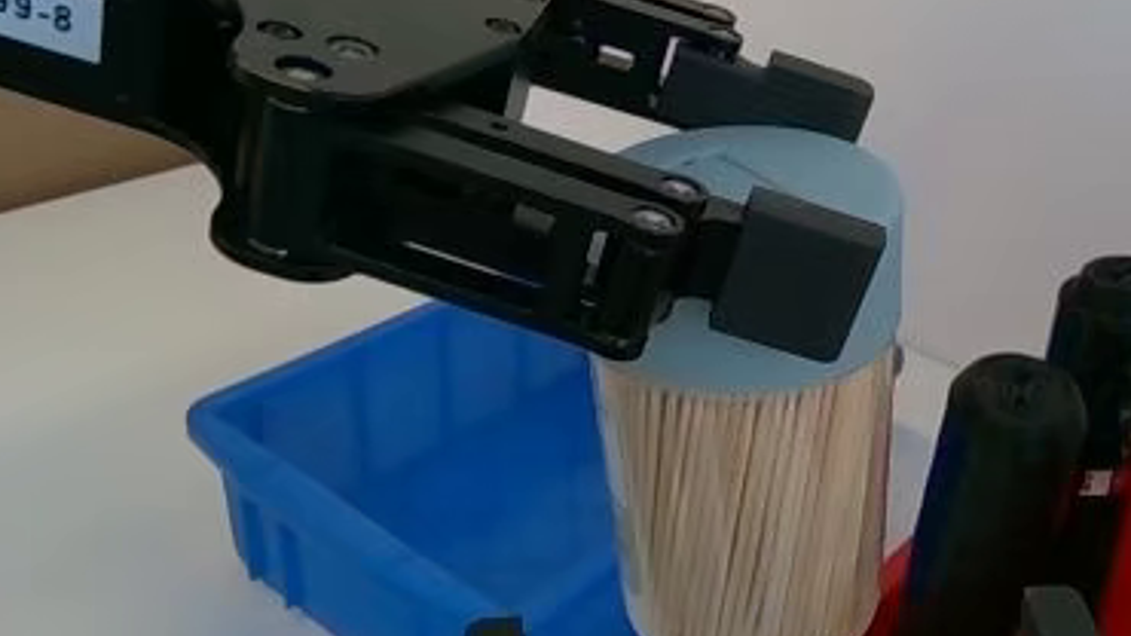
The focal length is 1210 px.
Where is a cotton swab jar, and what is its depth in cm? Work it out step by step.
Pixel: (747, 447)
Edge pixels: (598, 394), (891, 414)
Size in the image = √((891 - 598)² + (414 - 394)²) = 294 px
Actual size ≈ 4.5 cm
Distance from the camera = focal length × actual size / size in the image = 1210 × 4.5 / 294 = 18.5 cm
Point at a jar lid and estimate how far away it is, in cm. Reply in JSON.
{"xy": [735, 157], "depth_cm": 19.0}
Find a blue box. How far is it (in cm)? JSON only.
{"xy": [417, 484], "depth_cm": 52.1}
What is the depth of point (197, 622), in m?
0.447
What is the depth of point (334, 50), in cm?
14.0
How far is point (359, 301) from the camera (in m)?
0.658
